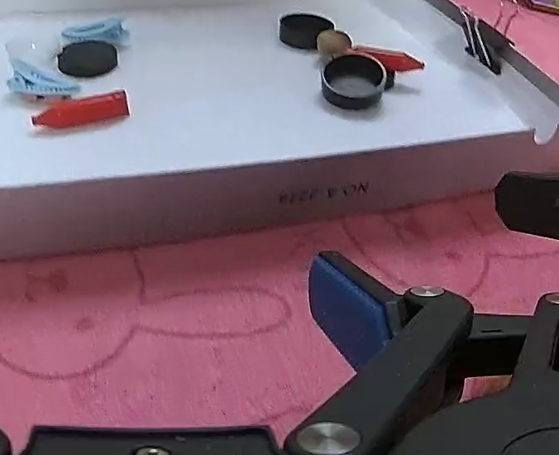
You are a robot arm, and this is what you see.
How far off is point [519, 107] from whoever took this picture? It's 12.5 inches away.
camera to point [212, 331] distance pls Point [212, 331] sits about 7.9 inches away.
Along the viewing direction, how far away is point [192, 105]? Looks like 11.8 inches.
I'm trying to figure out if point [160, 185] or point [357, 123] is closer to the camera. Which? It's point [160, 185].
Which is at less depth: point [469, 298] or point [482, 427]? That would be point [482, 427].
Straight-line distance, point [482, 427] to point [160, 185]? I get 6.0 inches.
